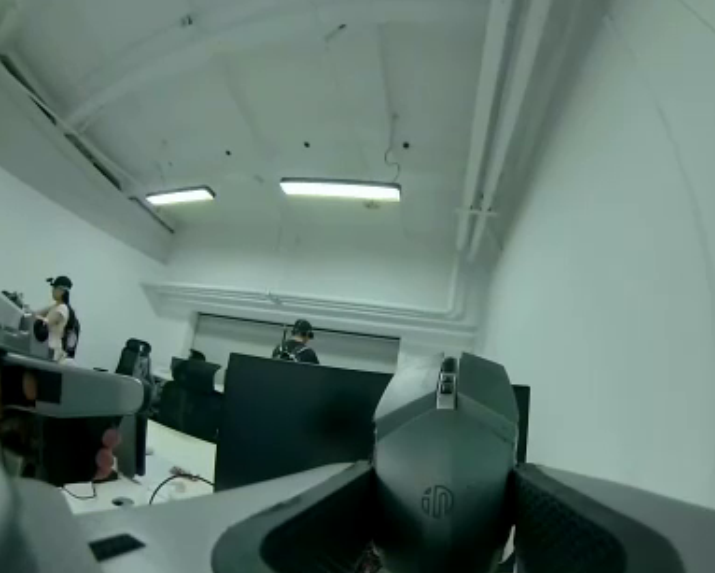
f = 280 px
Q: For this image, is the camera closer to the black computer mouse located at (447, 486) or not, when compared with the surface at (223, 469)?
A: Yep.
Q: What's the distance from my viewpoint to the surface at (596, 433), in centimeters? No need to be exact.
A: 60 cm.
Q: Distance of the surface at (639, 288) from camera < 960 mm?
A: Yep.
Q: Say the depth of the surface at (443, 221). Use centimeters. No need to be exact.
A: 345 cm.
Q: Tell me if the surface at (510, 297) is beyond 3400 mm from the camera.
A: Nope.
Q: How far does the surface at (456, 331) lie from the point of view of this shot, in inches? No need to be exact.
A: 133 in.
